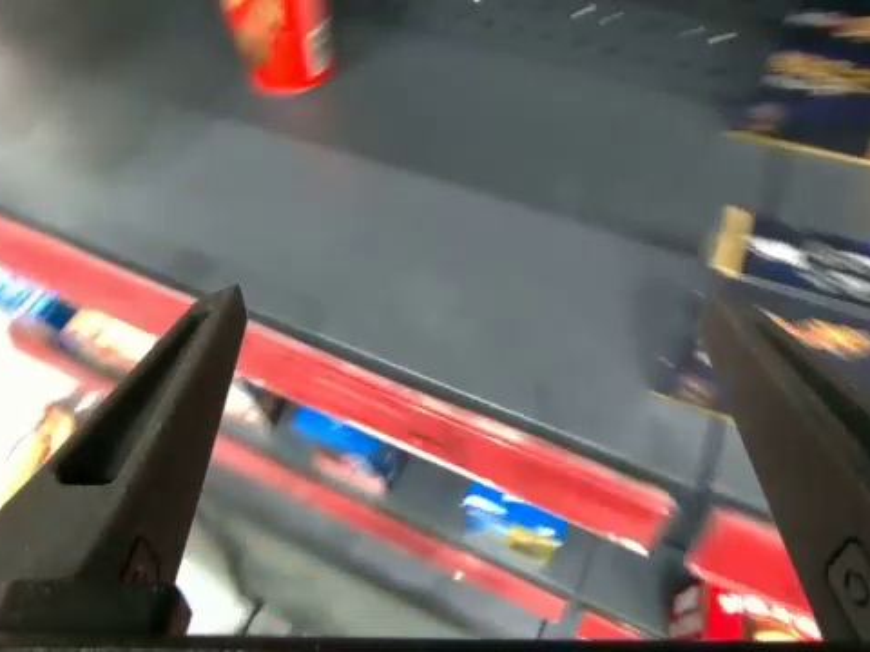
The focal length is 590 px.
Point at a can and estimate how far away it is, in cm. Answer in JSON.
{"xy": [281, 29], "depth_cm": 41.2}
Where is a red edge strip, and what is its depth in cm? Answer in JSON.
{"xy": [604, 500], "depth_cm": 29.4}
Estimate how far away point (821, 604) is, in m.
0.084
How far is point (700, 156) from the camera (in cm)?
39.3
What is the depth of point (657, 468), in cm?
28.5
